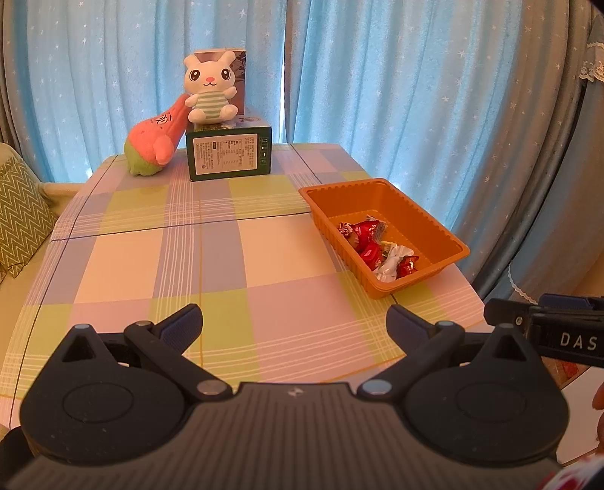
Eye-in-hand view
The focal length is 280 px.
is the spot at pixel [418, 143] more distant from the lens than the spot at pixel [470, 287]
Yes.
Out of the spot at pixel [309, 109] and the spot at pixel [217, 82], which one is the farther away?
The spot at pixel [309, 109].
please estimate depth for the spot at pixel [241, 257]
463 millimeters.
